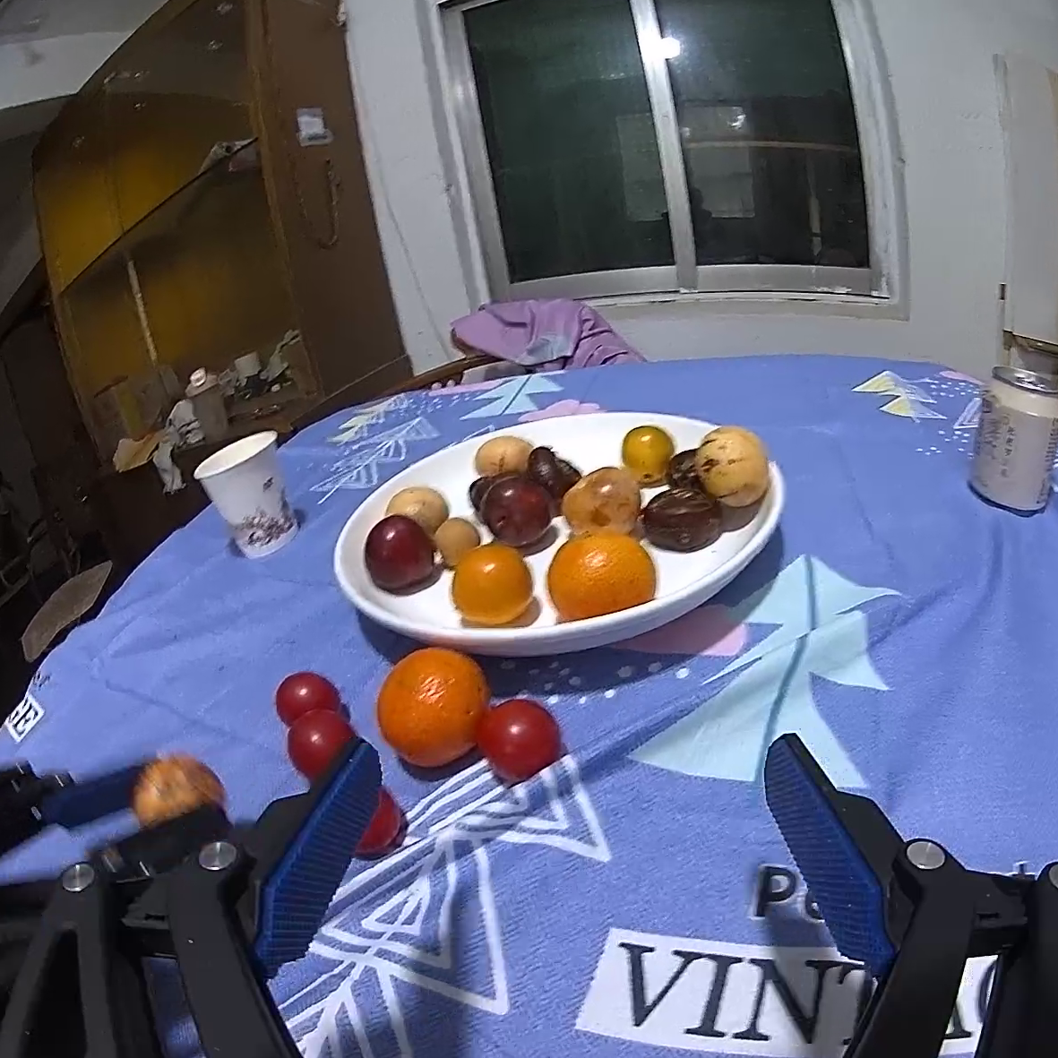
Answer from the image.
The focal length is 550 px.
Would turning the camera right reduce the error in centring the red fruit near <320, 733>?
no

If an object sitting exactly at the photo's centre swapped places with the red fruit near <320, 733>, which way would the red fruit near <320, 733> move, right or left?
right

